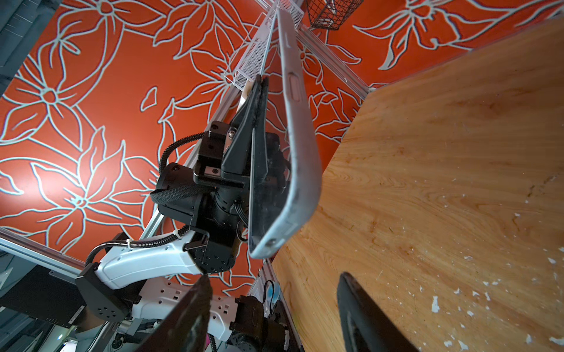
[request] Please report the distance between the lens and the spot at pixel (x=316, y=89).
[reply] 0.771 m
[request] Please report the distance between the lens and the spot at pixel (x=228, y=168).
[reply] 0.185 m
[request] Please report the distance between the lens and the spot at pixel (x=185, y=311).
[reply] 0.069 m
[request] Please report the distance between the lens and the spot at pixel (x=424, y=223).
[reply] 0.337 m
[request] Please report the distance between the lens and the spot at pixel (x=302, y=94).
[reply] 0.084 m
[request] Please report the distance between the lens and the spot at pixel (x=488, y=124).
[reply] 0.331 m
